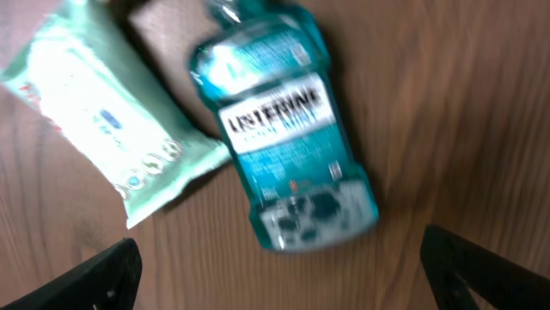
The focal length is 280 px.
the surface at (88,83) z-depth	15.5 cm
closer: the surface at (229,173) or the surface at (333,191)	The surface at (333,191)
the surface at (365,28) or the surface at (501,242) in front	The surface at (365,28)
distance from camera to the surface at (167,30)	17.3 cm
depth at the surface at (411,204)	19.4 cm
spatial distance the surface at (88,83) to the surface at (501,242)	29.0 cm
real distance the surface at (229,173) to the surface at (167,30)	10.0 cm
